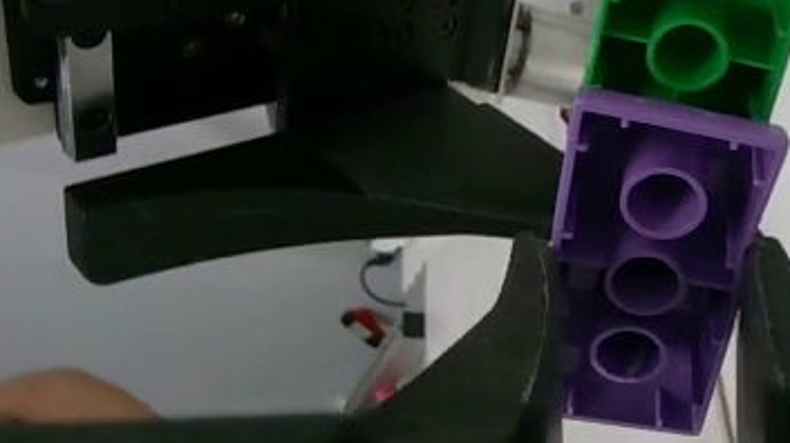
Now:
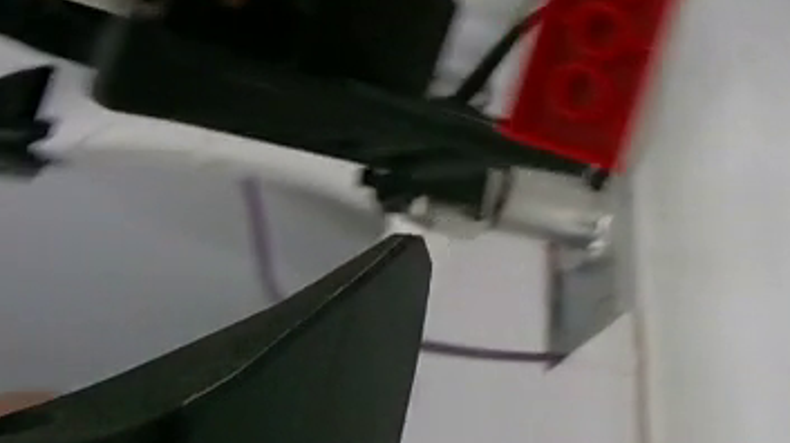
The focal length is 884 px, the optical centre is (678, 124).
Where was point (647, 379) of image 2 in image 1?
hidden
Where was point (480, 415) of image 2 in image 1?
hidden
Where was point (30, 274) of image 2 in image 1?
[25, 278]
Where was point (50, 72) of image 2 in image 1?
out of view
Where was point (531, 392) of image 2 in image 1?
hidden
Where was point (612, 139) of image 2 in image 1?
moved
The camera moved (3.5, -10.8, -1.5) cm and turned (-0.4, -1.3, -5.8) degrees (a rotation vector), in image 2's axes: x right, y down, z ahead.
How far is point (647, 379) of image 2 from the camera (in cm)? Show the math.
In image 1: hidden, so can't triangulate
Depth ≈ 53.7 cm
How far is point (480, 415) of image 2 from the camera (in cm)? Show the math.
In image 1: hidden, so can't triangulate
Depth ≈ 76.0 cm
